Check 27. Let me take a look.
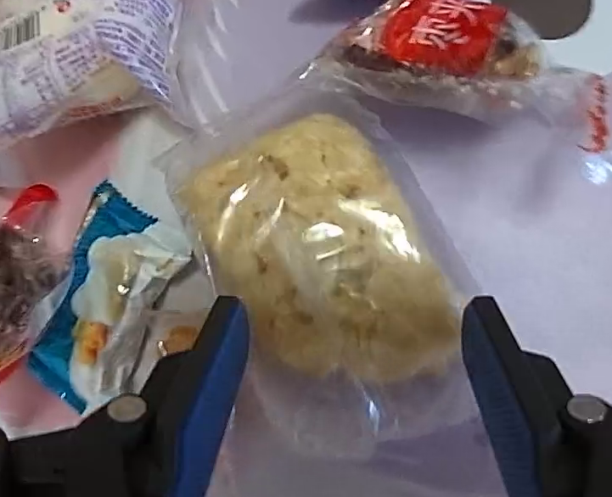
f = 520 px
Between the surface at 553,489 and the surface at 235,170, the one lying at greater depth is the surface at 235,170.
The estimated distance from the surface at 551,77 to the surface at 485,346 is 7.4 cm.
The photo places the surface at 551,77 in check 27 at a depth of 12.1 cm.
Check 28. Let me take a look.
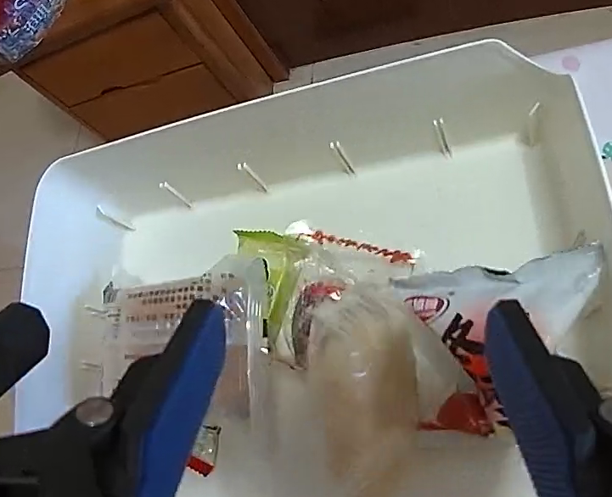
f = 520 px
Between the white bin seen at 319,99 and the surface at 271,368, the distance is 15.1 cm.
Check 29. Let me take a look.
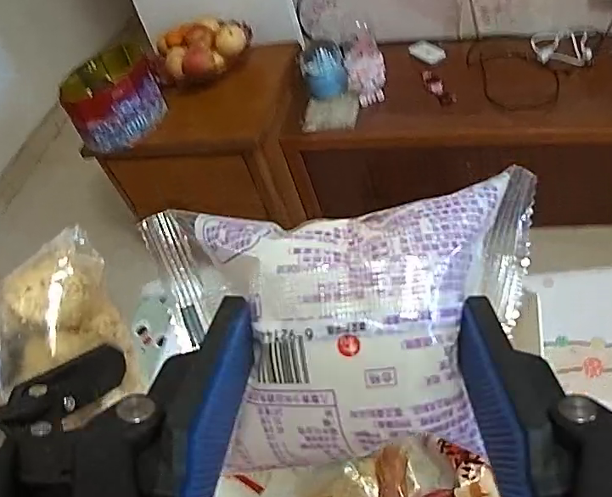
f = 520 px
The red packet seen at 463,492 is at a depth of 32.0 cm.
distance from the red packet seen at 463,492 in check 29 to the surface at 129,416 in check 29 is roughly 31.0 cm
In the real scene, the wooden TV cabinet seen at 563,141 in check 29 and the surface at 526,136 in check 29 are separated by 8.7 cm, point to point.
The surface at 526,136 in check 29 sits 102.1 cm from the camera.
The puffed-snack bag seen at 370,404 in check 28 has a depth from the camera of 22.6 cm.
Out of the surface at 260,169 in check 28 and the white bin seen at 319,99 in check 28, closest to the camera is the white bin seen at 319,99 in check 28.
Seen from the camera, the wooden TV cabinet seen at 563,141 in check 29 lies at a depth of 100.5 cm.
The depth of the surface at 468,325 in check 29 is 11.2 cm.
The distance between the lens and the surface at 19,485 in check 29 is 7.0 cm.
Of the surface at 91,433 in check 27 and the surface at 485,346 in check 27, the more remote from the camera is the surface at 485,346 in check 27.
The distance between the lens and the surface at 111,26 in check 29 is 257.4 cm.
